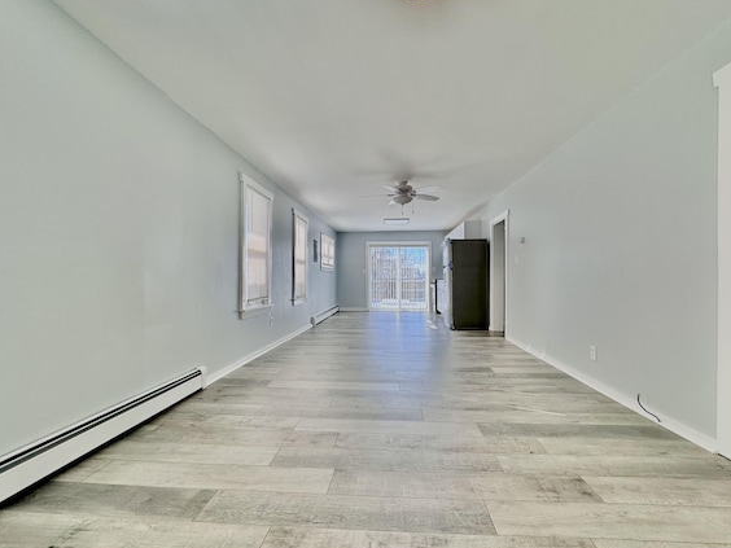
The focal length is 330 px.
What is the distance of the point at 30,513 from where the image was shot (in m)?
1.35

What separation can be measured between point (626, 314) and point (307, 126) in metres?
2.92

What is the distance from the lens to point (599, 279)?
2.72 m

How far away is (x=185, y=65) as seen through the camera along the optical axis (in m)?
2.10

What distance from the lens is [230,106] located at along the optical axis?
260cm

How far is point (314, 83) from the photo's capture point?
227 cm

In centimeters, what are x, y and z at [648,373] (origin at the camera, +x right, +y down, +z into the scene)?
(190, 67, 221)

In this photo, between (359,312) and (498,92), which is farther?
(359,312)

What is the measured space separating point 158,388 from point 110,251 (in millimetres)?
989

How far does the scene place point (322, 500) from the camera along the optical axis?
141cm

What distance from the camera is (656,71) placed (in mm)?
2126

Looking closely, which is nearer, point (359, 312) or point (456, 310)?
point (456, 310)

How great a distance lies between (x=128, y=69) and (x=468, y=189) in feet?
14.1

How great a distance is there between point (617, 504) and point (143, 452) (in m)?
2.30

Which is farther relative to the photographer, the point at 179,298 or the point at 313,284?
the point at 313,284

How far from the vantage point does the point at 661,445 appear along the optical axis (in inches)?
72.4

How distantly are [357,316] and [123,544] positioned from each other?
24.1 feet

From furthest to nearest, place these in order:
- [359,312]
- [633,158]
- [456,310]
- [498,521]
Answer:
[359,312] → [456,310] → [633,158] → [498,521]

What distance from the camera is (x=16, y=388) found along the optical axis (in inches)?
58.0

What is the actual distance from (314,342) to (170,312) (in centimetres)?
271

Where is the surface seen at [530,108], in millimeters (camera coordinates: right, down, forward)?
(1302, -1304, 2618)

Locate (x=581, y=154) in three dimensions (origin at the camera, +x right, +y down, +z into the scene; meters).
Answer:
(1.97, -1.09, 3.03)

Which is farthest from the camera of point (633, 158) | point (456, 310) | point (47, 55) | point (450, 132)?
point (456, 310)
